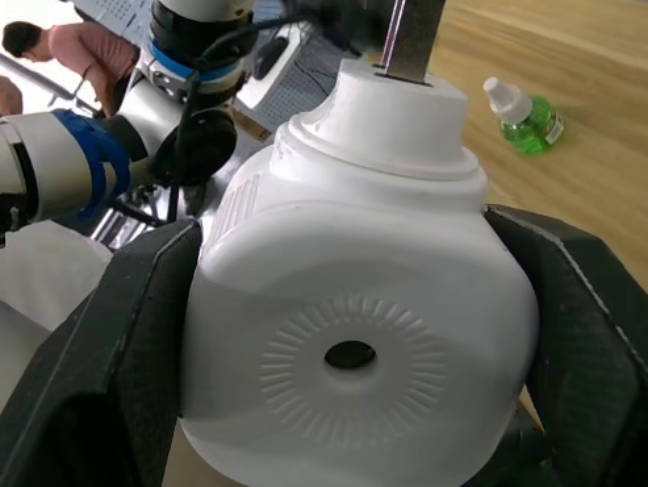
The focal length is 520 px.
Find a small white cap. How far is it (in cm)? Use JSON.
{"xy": [511, 104], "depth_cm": 40.5}
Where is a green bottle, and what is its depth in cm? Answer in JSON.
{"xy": [531, 124], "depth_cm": 40.9}
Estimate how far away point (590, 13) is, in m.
0.450
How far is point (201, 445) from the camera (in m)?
0.088
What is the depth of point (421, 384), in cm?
8.1
